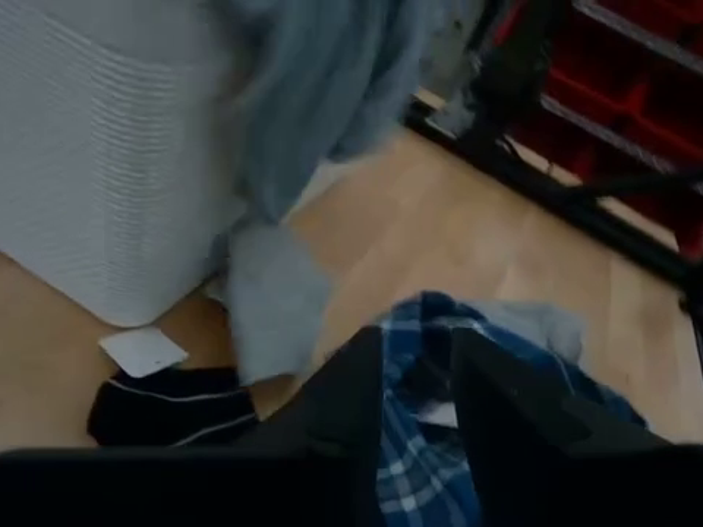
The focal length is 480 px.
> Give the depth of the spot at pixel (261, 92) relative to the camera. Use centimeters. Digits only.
23.0
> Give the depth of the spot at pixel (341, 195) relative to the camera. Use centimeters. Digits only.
51.4
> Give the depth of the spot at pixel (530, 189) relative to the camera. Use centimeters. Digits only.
66.6
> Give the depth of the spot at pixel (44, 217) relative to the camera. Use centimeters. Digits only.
27.1
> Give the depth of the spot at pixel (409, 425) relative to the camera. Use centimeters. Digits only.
22.9
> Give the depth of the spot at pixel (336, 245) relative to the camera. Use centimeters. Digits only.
45.1
